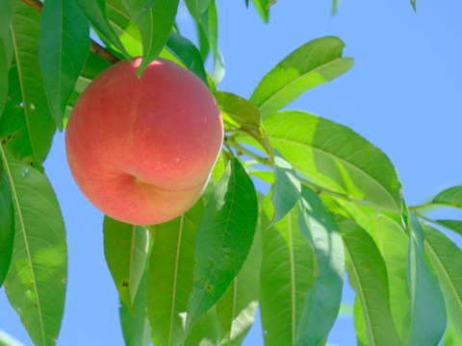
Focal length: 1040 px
Guess how far the spot at pixel x=91, y=2 is from the lens. I need it in inches. Format: JSON
=> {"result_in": 18.5}
How far from the camera would you say the green leaf at x=222, y=239 is, in inches? Format: JSON
=> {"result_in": 20.3}
How far off is the ripe peach at x=144, y=141 from whoever took this picture, in inches? Format: JSON
=> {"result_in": 19.3}
